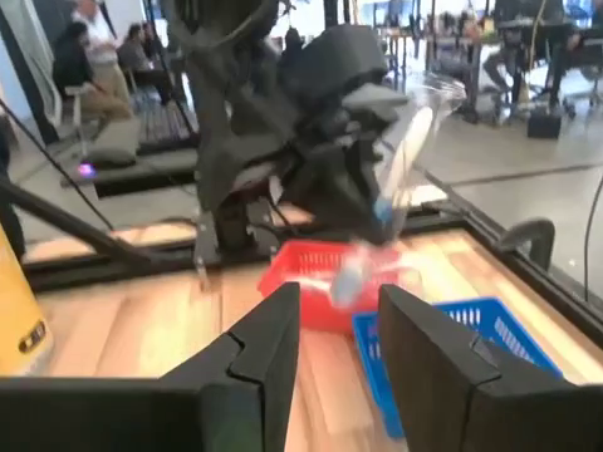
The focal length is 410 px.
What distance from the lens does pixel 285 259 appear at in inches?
20.13

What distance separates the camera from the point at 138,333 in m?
0.490

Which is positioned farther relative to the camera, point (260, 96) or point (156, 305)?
point (156, 305)

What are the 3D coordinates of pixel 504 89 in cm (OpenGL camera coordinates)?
(215.2, 144.4, -424.8)

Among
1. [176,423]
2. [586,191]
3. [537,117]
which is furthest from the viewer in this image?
[537,117]

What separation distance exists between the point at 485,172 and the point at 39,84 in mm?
4028

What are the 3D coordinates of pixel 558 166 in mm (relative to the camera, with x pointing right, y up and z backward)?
(1977, 459, -3070)

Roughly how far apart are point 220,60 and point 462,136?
4106mm

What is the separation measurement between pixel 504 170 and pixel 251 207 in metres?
2.938

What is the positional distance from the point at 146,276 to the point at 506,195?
2.675 meters

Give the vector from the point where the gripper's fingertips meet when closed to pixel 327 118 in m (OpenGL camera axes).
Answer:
(0.005, 0.090, -0.159)

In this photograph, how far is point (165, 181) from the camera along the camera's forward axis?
2.904 ft

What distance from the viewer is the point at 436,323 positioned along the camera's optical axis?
7.8 cm

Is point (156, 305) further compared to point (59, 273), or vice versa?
point (59, 273)

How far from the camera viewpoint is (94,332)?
1.638 feet

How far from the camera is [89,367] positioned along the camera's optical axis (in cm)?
44.5

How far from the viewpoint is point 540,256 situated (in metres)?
0.571

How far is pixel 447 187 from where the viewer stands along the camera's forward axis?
2835 millimetres

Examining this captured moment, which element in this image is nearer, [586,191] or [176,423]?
[176,423]

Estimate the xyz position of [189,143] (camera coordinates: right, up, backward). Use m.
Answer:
(-0.265, 0.195, -0.966)

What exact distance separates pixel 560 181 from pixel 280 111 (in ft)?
10.420

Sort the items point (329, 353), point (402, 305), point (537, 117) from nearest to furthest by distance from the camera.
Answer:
point (402, 305), point (329, 353), point (537, 117)

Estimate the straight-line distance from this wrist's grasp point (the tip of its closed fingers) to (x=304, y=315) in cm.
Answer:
36.1

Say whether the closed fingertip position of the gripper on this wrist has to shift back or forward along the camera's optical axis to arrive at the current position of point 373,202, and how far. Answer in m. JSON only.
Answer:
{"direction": "forward", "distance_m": 0.166}

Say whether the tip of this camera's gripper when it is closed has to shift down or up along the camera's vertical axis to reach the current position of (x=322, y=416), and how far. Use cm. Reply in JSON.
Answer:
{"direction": "down", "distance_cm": 15.3}

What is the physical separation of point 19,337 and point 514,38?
15.538 feet

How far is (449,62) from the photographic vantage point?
4483mm
